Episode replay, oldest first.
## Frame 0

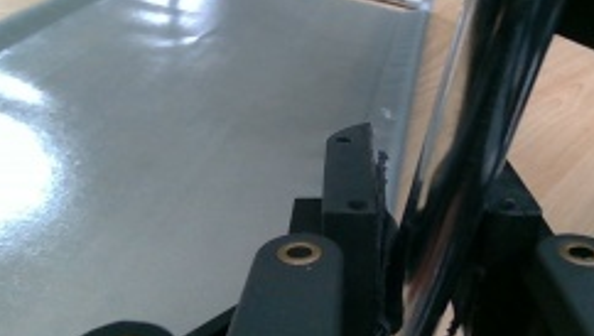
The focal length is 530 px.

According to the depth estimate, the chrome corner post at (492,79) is 6.6 cm from the camera.
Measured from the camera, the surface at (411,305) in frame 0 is 8.3 cm away.
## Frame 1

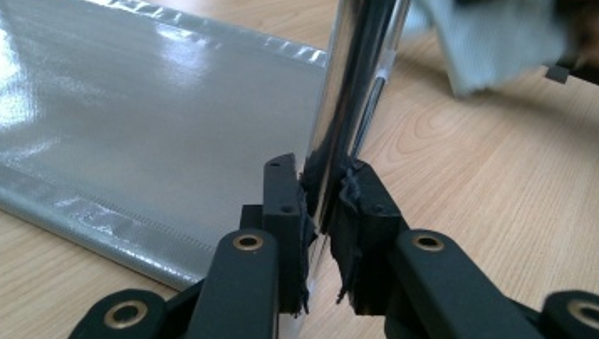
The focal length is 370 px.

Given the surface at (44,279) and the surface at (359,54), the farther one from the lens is the surface at (44,279).
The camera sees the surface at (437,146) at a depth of 26.9 cm.
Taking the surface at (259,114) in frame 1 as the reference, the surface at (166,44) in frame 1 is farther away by 6.1 cm.
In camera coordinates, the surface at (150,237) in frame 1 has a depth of 16.6 cm.
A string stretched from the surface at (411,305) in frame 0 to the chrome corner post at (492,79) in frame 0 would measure 3.8 cm.
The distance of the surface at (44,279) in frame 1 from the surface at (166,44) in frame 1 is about 24.0 cm.
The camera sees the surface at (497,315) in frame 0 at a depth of 8.0 cm.
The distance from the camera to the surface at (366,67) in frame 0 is 39.2 cm.
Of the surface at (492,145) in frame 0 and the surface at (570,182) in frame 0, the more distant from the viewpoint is the surface at (570,182) in frame 0.
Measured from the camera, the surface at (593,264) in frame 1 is 20.3 cm away.
